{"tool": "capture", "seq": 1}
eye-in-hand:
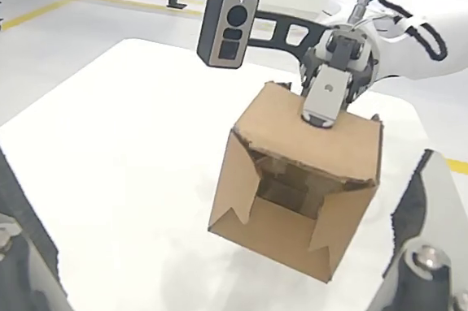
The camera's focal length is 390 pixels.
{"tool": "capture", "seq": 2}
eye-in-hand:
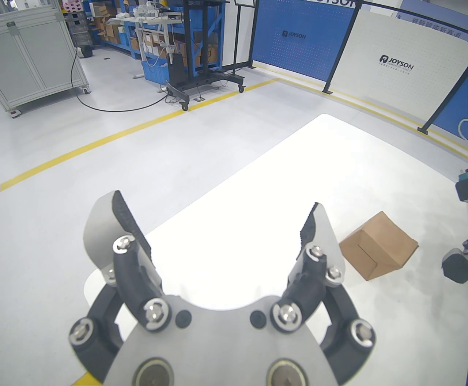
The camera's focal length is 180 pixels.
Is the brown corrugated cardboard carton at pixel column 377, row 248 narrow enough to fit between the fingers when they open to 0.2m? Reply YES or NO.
YES
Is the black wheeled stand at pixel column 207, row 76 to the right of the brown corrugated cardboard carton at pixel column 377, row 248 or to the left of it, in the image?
Left
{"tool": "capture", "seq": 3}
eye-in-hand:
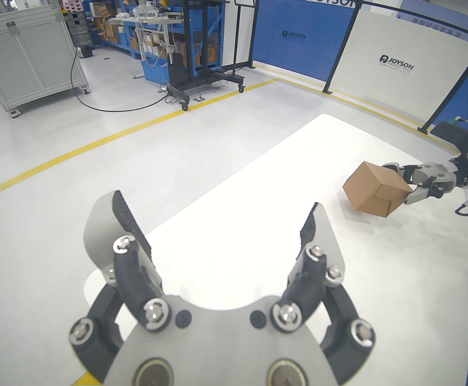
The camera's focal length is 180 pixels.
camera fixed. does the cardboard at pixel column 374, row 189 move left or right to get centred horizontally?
Left
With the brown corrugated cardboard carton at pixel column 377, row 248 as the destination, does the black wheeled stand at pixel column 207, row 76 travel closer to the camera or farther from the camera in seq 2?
Closer
